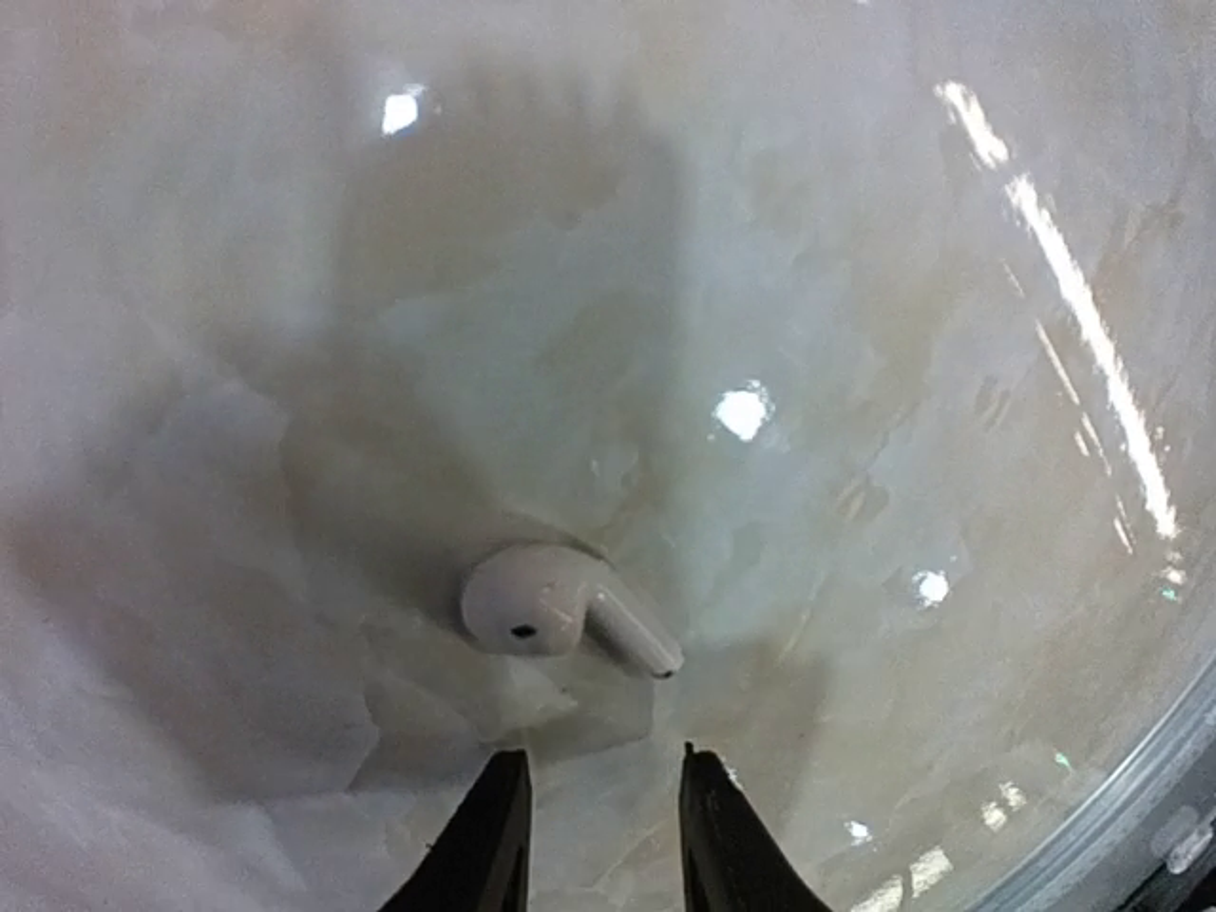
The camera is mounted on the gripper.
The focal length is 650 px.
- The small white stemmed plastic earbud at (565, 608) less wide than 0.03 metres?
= Yes
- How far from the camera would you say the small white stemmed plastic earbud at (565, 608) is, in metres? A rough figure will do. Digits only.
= 0.08
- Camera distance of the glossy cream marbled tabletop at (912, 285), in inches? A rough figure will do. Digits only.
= 3
